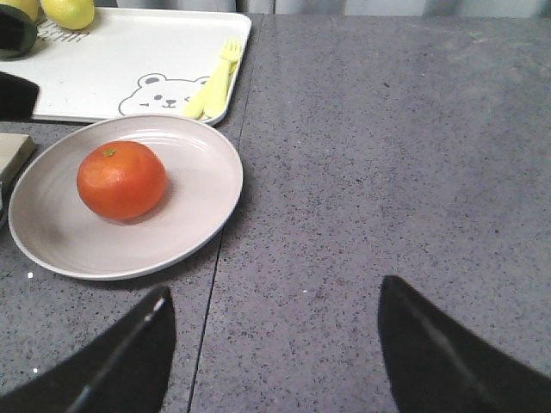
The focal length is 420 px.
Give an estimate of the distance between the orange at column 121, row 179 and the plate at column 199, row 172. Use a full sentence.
The real-world distance between the orange and the plate is approximately 8.5 centimeters.

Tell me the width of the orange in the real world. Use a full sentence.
Measured across, the orange comes to 7.2 centimeters.

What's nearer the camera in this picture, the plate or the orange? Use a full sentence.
For the plate versus the orange, closer to the camera is the orange.

